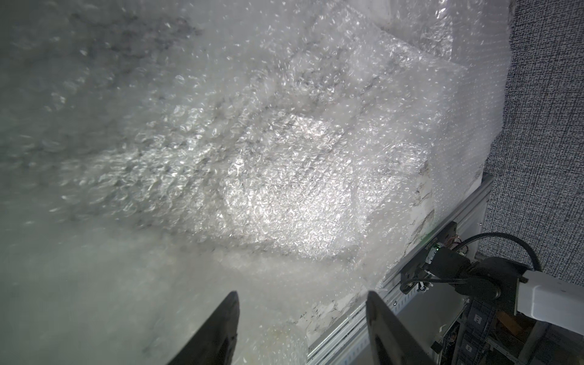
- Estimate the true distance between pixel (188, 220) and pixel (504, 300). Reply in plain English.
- Just about 19.0 inches.
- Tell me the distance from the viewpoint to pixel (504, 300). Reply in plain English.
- I'd say 13.1 inches.
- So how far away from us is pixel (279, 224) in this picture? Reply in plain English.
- Roughly 8.6 inches from the viewpoint.
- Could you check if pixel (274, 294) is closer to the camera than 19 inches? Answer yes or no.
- yes
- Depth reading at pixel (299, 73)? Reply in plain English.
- I'd say 7.3 inches.
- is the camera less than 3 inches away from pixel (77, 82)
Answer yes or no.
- no
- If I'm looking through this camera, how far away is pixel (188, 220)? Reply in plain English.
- 6.7 inches or so.
